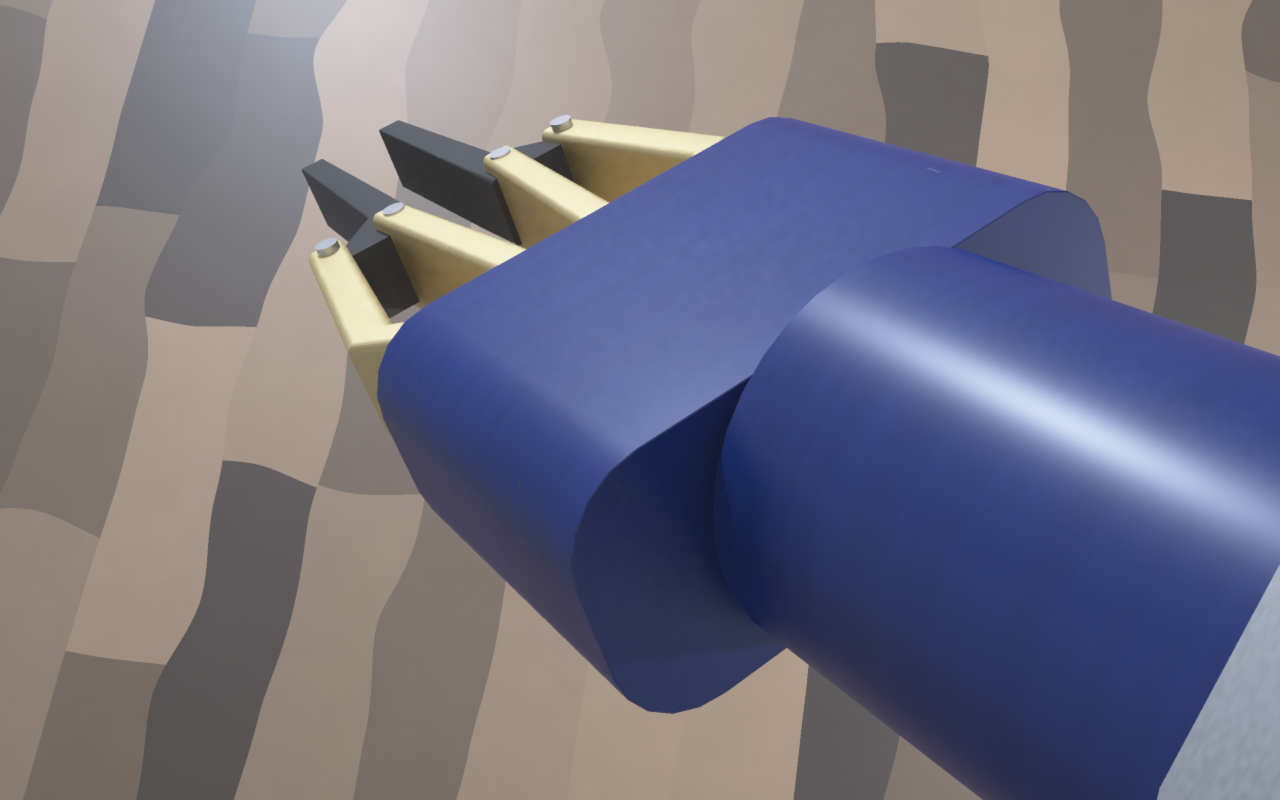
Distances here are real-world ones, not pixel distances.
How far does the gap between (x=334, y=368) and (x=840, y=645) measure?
22.87 inches

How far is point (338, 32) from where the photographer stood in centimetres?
75.2

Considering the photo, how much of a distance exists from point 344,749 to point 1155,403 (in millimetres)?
575

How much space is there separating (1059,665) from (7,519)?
0.66 meters

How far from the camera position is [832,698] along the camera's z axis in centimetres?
64.9

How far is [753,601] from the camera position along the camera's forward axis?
16.0 centimetres

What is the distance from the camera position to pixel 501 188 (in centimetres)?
27.1

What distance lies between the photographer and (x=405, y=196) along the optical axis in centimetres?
72.3

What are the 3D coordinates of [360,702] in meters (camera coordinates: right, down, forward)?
(-0.135, 0.146, 0.646)

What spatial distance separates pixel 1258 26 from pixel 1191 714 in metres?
0.76

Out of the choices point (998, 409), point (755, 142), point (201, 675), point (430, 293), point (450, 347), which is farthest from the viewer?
point (201, 675)

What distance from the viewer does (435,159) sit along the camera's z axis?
0.29 m

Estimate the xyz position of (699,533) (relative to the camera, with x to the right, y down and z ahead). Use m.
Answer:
(0.007, 0.016, 0.163)

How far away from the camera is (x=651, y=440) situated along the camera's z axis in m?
0.15

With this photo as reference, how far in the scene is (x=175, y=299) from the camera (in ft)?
2.31

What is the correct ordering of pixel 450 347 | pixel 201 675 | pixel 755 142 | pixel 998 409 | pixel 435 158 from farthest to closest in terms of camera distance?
pixel 201 675 → pixel 435 158 → pixel 755 142 → pixel 450 347 → pixel 998 409

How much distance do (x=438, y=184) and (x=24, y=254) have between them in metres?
0.50

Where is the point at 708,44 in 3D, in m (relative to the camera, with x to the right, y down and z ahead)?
(0.038, -0.199, 0.752)

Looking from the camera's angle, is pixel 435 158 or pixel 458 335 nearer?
pixel 458 335

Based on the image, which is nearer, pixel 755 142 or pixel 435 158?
pixel 755 142

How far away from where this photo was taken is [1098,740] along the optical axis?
0.371 feet

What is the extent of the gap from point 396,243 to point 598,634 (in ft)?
0.41

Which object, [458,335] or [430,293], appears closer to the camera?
[458,335]
